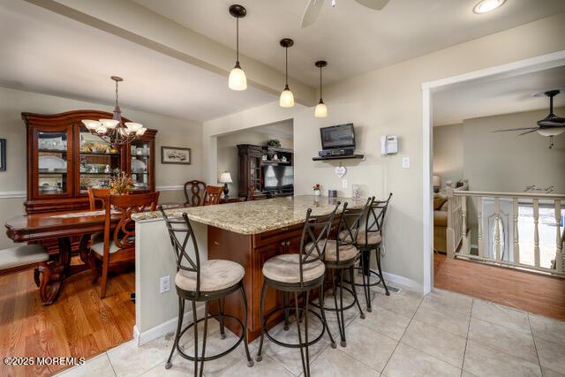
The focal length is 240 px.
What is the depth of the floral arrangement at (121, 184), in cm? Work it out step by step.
Edges: (109, 182), (133, 182)
Real size across the view ~ 30.2 cm
Apparent size = 133 - 109 = 24 px
Depth = focal length * real size / apparent size = 240 * 30.2 / 24 = 302.0 cm
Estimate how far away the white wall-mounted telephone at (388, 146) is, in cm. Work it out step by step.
Edges: (387, 135), (387, 155)
Real size across the view ~ 22.0 cm
Apparent size = 155 - 135 = 20 px
Depth = focal length * real size / apparent size = 240 * 22.0 / 20 = 264.0 cm
